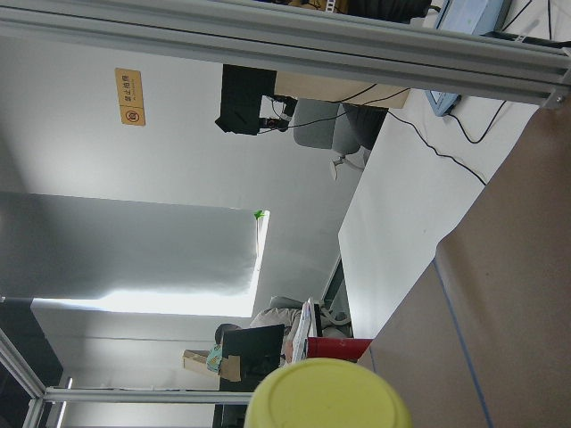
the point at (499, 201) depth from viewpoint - 623 millimetres
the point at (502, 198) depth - 617 millimetres
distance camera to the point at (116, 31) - 419 millimetres
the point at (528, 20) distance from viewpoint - 733 millimetres
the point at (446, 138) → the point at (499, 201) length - 408 millimetres
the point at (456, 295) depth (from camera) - 718 millimetres
